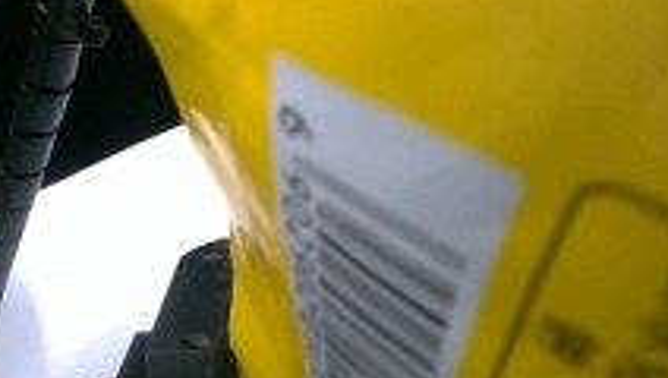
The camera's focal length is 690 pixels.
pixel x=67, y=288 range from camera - 31.1 cm
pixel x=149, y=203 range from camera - 34.5 cm
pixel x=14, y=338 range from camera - 29.4 cm
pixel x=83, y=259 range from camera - 32.4 cm
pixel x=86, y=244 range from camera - 33.2 cm
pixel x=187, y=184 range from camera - 35.1 cm
